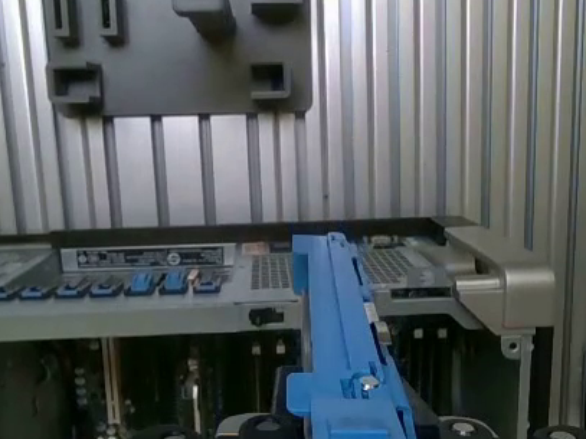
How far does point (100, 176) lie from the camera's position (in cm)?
46.7

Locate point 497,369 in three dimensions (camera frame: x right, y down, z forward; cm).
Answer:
(14.1, 10.3, 39.3)

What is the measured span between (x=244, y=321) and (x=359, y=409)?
0.214 m

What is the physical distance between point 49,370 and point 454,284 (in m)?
0.313

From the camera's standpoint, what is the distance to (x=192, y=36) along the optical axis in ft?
1.473

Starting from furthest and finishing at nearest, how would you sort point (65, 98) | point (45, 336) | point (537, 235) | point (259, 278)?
point (537, 235) > point (65, 98) > point (259, 278) > point (45, 336)

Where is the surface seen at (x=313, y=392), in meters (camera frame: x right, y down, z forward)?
(0.004, 0.037, 0.123)

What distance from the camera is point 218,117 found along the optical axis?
1.533 ft

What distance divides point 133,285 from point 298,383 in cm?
23.4

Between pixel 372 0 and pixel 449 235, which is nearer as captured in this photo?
pixel 449 235

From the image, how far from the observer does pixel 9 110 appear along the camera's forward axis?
454mm

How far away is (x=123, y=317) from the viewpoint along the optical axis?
317 mm

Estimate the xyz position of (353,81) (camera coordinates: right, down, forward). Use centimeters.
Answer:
(5.0, -11.5, 47.2)

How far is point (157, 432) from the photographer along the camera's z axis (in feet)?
0.360

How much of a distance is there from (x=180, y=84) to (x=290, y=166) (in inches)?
4.35

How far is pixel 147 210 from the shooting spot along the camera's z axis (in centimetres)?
47.3

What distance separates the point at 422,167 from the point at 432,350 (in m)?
0.158

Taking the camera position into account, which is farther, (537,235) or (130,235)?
(537,235)

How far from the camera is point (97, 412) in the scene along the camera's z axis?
19.00 inches

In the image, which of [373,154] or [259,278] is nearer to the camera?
[259,278]

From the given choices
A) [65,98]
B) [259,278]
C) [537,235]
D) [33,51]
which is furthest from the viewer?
[537,235]

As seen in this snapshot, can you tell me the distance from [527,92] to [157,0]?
1.035 ft

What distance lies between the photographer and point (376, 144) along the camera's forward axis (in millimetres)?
481
